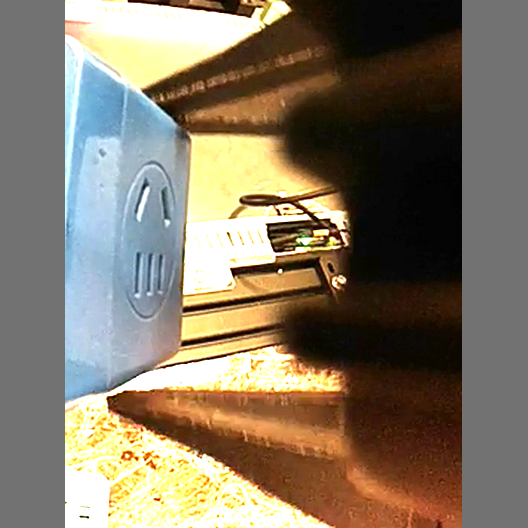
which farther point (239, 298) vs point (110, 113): point (239, 298)
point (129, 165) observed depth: 87 millimeters
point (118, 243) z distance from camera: 85 millimeters
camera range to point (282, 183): 549 millimeters
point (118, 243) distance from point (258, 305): 374 millimeters
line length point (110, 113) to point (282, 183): 477 millimeters
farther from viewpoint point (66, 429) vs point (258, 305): point (258, 305)
